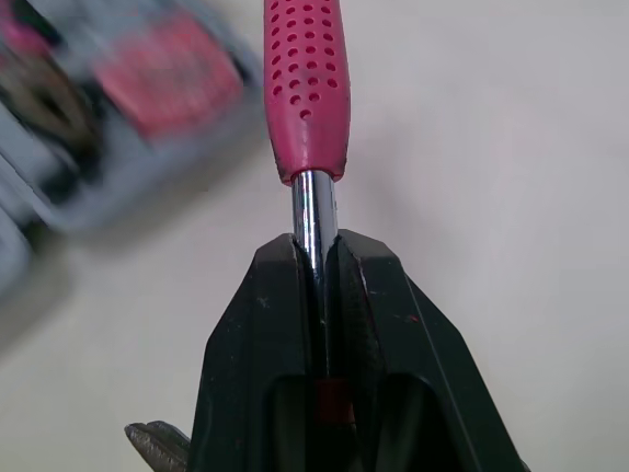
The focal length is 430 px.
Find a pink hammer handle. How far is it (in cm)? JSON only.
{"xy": [306, 80], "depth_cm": 10.0}
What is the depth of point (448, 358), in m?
0.06
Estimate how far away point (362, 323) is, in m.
0.07
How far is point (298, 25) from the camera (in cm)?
10.7
